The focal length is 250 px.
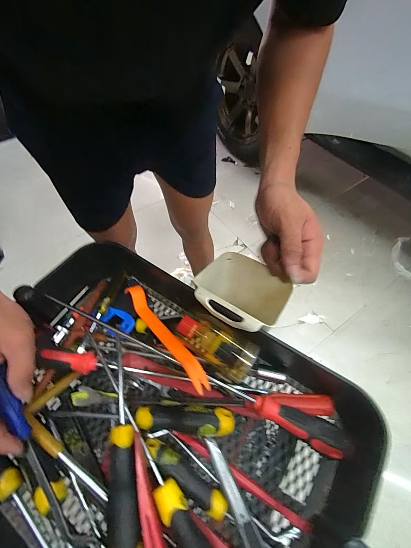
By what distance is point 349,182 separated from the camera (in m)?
1.713

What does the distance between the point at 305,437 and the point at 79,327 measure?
1.041ft

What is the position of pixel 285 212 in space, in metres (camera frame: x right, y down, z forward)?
(0.083, -0.064, 0.257)

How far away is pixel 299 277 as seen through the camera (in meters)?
0.260

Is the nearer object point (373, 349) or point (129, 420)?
point (129, 420)

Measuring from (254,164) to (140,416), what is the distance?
169.2 centimetres

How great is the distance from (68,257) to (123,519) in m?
0.294

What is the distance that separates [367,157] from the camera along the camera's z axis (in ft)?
4.054

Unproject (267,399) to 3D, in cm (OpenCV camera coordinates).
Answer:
(7.0, 14.2, 27.5)

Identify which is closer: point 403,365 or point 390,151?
point 403,365

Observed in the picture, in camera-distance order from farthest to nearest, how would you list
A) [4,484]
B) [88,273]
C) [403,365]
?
[403,365]
[88,273]
[4,484]

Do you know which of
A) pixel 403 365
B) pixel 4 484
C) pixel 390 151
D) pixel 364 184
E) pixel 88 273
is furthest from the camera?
pixel 364 184

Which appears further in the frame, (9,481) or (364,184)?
(364,184)

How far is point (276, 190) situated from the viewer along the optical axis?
276 mm

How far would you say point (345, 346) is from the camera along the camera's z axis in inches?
46.58

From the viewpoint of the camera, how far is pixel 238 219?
1.551 meters

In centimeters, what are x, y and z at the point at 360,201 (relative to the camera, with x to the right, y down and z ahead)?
(104.8, -48.9, 166.3)

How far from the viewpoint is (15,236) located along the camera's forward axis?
6.338ft

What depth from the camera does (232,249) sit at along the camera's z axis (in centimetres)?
138.1

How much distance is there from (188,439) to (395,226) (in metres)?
1.764

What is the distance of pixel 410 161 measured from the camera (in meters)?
1.177

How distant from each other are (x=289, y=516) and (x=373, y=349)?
106.7 cm

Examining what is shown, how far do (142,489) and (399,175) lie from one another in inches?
60.78
